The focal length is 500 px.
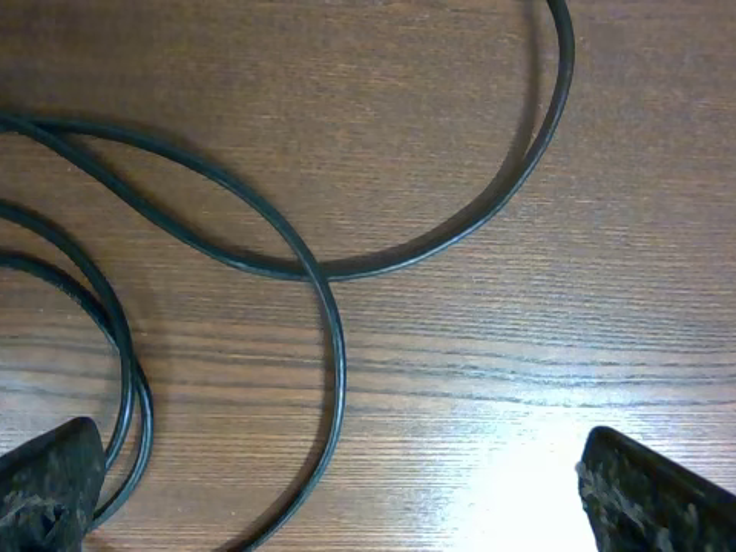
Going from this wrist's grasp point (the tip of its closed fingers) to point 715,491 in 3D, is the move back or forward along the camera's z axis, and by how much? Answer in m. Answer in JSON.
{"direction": "back", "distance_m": 0.025}

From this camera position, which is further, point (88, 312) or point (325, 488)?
point (325, 488)

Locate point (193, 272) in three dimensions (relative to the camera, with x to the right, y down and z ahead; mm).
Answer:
(-75, -2, 210)

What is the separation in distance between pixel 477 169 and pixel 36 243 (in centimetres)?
18.9

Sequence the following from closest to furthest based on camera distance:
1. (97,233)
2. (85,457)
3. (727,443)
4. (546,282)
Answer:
(85,457) < (97,233) < (546,282) < (727,443)

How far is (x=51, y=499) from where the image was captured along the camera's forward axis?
0.077m

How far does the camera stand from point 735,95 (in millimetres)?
222

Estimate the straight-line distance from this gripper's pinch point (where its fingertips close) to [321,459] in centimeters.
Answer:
14.2

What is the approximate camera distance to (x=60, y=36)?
19.0 cm

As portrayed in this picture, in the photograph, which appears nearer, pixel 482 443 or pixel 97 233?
pixel 97 233

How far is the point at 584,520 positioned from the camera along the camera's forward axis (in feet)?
0.811

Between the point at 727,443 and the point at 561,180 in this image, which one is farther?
the point at 727,443

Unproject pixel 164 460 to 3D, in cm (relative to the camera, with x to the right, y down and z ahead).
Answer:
(-9.2, 8.4, 22.1)

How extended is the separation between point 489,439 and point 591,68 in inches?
6.70

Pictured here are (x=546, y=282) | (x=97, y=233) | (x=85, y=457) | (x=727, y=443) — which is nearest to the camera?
(x=85, y=457)

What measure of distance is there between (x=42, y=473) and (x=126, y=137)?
0.158 metres

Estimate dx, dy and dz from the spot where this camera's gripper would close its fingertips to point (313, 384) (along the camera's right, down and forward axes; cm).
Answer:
(-2.0, 1.4, 12.8)

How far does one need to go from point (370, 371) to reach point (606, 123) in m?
0.149

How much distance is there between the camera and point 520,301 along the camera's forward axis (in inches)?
8.91

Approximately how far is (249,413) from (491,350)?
113 mm

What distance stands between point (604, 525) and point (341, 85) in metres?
0.176

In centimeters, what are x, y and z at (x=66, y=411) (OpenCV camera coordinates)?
(-13.3, 6.0, 21.3)

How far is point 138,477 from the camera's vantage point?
0.717 ft

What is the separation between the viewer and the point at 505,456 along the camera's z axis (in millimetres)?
237

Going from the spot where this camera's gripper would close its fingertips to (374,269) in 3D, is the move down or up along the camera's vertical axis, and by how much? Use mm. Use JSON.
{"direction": "up", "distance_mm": 37}

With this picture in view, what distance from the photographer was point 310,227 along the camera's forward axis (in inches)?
8.34

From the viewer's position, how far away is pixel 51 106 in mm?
194
